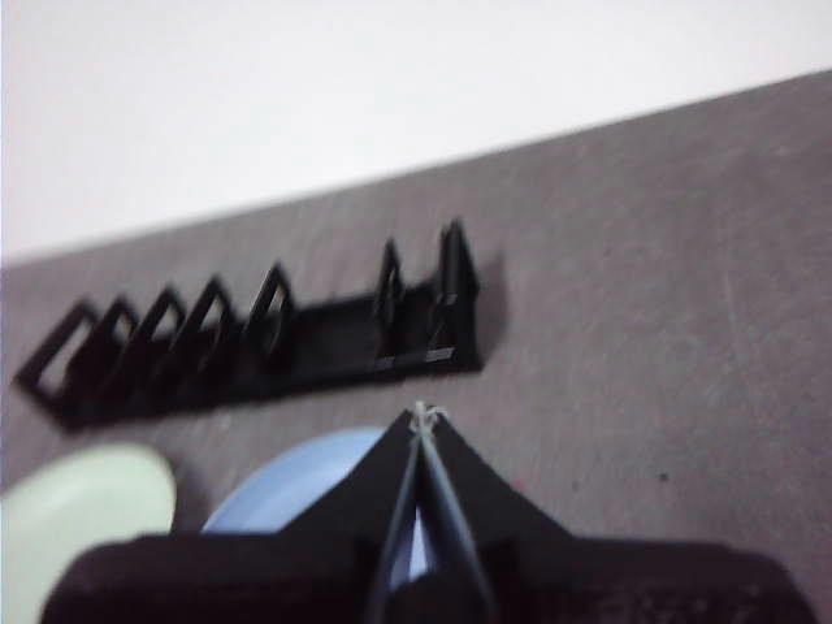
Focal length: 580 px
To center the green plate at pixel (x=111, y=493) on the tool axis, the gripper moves two hundred fifty-four millimetres to the left and two hundred thirty-eight millimetres down.
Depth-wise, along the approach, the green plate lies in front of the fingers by two hundred seventy-six millimetres.
